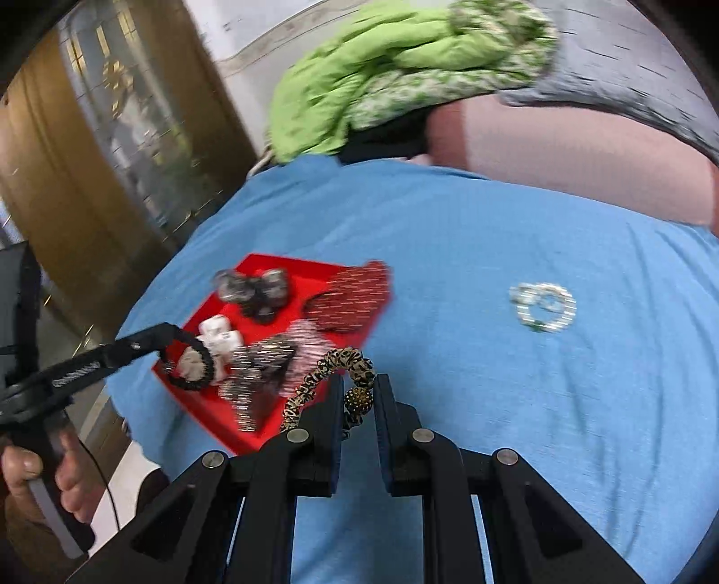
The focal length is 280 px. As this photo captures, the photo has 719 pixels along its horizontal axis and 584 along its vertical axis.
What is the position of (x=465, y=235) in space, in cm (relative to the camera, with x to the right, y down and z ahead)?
(15.5, -10.3, 35.5)

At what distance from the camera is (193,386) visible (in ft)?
0.73

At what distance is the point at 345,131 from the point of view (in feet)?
2.03

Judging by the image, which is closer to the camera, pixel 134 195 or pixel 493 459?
pixel 493 459

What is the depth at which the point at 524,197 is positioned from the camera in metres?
0.39

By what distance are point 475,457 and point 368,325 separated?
22.8 centimetres

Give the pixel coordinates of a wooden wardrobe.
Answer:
[67, 179]

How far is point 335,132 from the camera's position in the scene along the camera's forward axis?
24.43 inches

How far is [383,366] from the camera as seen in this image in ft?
0.85

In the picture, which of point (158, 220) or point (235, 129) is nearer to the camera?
point (158, 220)

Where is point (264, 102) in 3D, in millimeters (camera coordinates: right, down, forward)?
(-397, -907, 909)

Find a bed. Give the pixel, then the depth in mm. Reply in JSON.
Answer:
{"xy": [472, 234], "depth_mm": 353}

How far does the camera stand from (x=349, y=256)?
0.39 m

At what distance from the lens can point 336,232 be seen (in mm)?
434

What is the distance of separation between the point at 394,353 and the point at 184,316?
35.4 cm

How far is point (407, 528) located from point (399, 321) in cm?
20.2

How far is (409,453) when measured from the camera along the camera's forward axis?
7.2 centimetres

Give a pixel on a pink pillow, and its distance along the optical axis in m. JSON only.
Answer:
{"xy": [561, 148], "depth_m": 0.339}

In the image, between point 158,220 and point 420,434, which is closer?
point 420,434

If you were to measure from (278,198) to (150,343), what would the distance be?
20.32 inches
